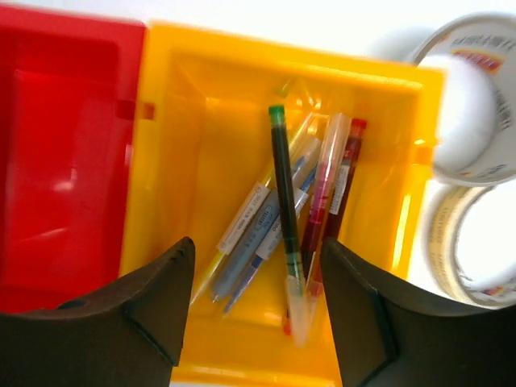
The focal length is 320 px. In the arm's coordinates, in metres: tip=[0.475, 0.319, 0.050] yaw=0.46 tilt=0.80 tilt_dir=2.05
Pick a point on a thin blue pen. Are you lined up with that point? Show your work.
Thin blue pen: at (269, 243)
Where the gripper would land if it went straight down: (260, 230)
Offset right in the image ≈ 0.006 m
Offset up in the image ≈ -0.008 m
Image right, in the arm's axes = (cos(yaw), sin(yaw)) = (cos(0.46), sin(0.46)) = (0.896, 0.444)
Image up, in the arm's axes = (-sin(yaw), cos(yaw)) = (-0.444, 0.896)
Move = offset right × image right + offset up × image up = 0.006 × (0.896, 0.444) + (-0.008) × (-0.444, 0.896) = (0.009, -0.005) m
Target = tip + move = (0.475, 0.319) + (0.009, -0.005) = (0.484, 0.314) m
Distance to move = √(0.009² + (-0.005)²) = 0.010 m
Lined up (within 0.02 m)? 0.010 < 0.02, so yes
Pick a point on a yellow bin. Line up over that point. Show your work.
Yellow bin: at (210, 84)
Where the gripper would land if it went straight down: (260, 230)
Offset right in the image ≈ -0.023 m
Offset up in the image ≈ 0.078 m
Image right, in the arm's axes = (cos(yaw), sin(yaw)) = (cos(0.46), sin(0.46)) = (0.896, 0.444)
Image up, in the arm's axes = (-sin(yaw), cos(yaw)) = (-0.444, 0.896)
Move = offset right × image right + offset up × image up = -0.023 × (0.896, 0.444) + 0.078 × (-0.444, 0.896) = (-0.055, 0.060) m
Target = tip + move = (0.475, 0.319) + (-0.055, 0.060) = (0.420, 0.379) m
Distance to move = √((-0.055)² + 0.060²) = 0.081 m
Already lined up (within 0.02 m)? 0.081 ≥ 0.02, so no
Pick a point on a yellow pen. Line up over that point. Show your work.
Yellow pen: at (260, 189)
Where the gripper would land if it went straight down: (260, 230)
Offset right in the image ≈ 0.001 m
Offset up in the image ≈ 0.024 m
Image right, in the arm's axes = (cos(yaw), sin(yaw)) = (cos(0.46), sin(0.46)) = (0.896, 0.444)
Image up, in the arm's axes = (-sin(yaw), cos(yaw)) = (-0.444, 0.896)
Move = offset right × image right + offset up × image up = 0.001 × (0.896, 0.444) + 0.024 × (-0.444, 0.896) = (-0.010, 0.022) m
Target = tip + move = (0.475, 0.319) + (-0.010, 0.022) = (0.465, 0.341) m
Distance to move = √((-0.010)² + 0.022²) = 0.024 m
Already lined up (within 0.02 m)? 0.024 ≥ 0.02, so no
